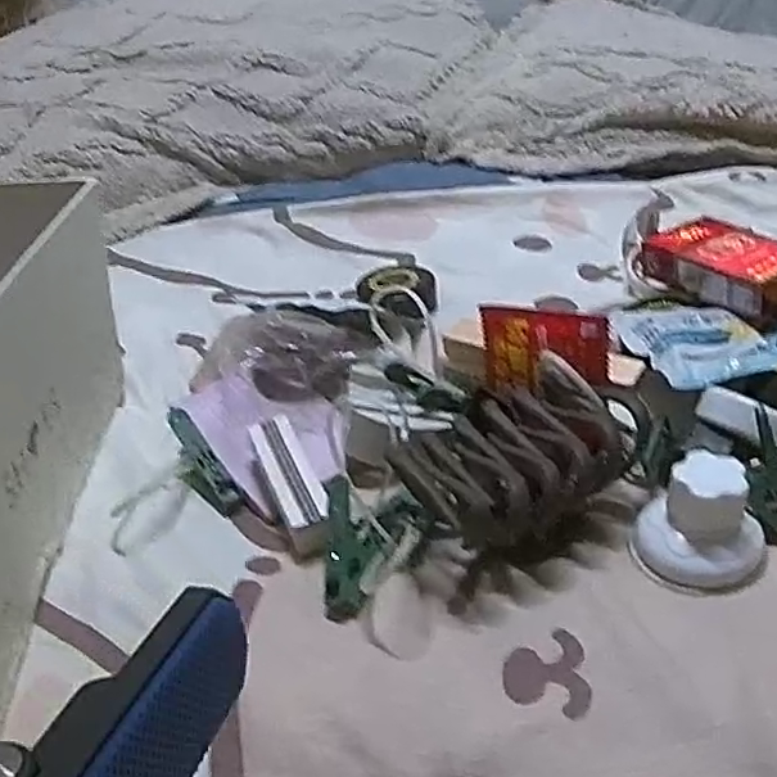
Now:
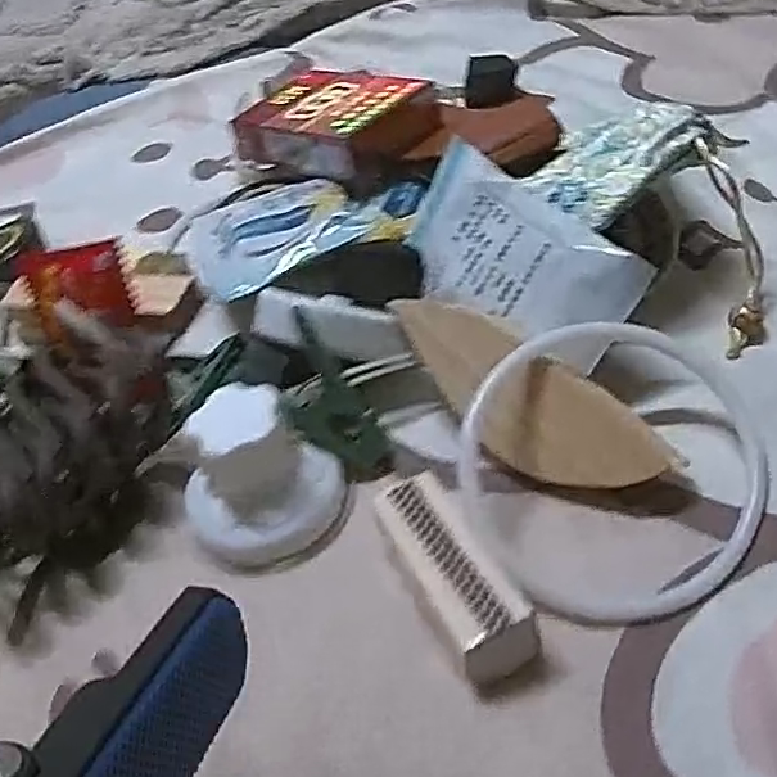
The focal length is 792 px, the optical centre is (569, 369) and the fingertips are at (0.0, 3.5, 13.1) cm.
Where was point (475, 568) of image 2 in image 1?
out of view
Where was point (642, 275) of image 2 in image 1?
out of view
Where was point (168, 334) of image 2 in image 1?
[620, 402]
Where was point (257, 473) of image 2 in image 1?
[724, 519]
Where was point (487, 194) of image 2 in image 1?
out of view
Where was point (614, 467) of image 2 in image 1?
out of view
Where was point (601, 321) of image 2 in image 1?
out of view
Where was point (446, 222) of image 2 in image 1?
out of view
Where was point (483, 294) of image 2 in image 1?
out of view
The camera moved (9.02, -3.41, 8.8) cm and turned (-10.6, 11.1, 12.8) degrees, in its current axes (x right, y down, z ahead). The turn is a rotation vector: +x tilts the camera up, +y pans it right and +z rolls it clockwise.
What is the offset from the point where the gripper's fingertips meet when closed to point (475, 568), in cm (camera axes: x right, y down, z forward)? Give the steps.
Match in image 1: out of view, so can't triangulate
Depth ≈ 18.0 cm
Right of the camera = (x - centre x) · depth / focal length = (475 - 569) · 18.0 / 792 = -2.1 cm
Down from the camera = (y - centre y) · depth / focal length = (568 - 369) · 18.0 / 792 = 4.5 cm
From the fingertips = (right, down, depth) - fingertips = (-2.1, 4.5, 18.0) - (0.0, 3.5, 13.1) = (-2.1, 1.0, 4.9) cm
Between the fingers? no
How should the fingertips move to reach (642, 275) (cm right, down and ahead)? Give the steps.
Match in image 1: out of view, so can't triangulate
Depth ≈ 22.7 cm
Right of the camera = (x - centre x) · depth / focal length = (642 - 569) · 22.7 / 792 = 2.1 cm
Down from the camera = (y - centre y) · depth / focal length = (275 - 369) · 22.7 / 792 = -2.7 cm
From the fingertips = (right, down, depth) - fingertips = (2.1, -2.7, 22.7) - (0.0, 3.5, 13.1) = (2.1, -6.2, 9.6) cm
Between the fingers? no
